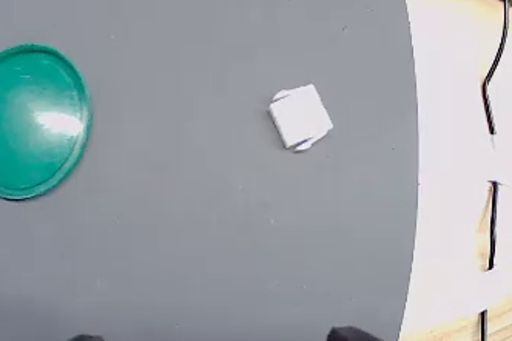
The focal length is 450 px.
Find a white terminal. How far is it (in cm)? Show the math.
Location: (299, 116)
Edge pixels: (286, 90), (313, 144)
Size in pixels = √((313 - 286)² + (144 - 90)²) = 60 px
True size ≈ 3.0 cm
Depth = focal length · true size / size in pixels = 450 · 3.0 / 60 = 22.5 cm
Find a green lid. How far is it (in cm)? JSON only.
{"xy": [22, 121], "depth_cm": 21.9}
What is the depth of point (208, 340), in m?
0.191
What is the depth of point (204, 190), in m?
0.213
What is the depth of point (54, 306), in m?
0.194
